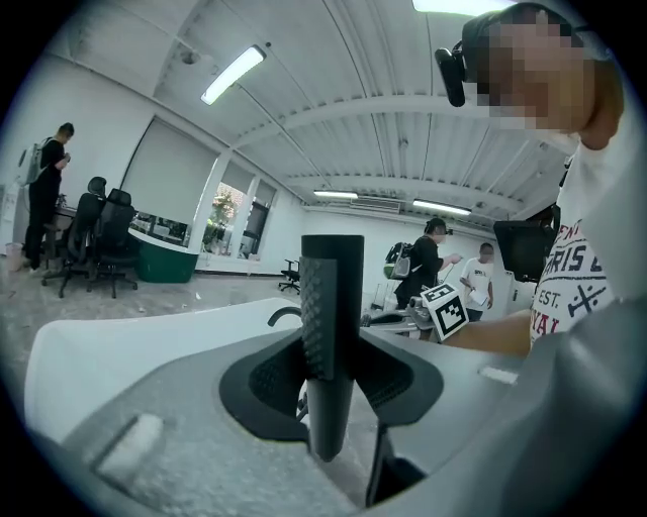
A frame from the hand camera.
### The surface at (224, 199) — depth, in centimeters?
290.6

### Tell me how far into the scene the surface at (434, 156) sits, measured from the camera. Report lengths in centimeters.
176.8

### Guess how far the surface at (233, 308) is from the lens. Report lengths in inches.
32.6

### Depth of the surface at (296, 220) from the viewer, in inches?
188.5

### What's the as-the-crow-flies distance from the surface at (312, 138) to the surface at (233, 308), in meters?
2.707

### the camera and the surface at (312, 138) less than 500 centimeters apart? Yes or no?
yes

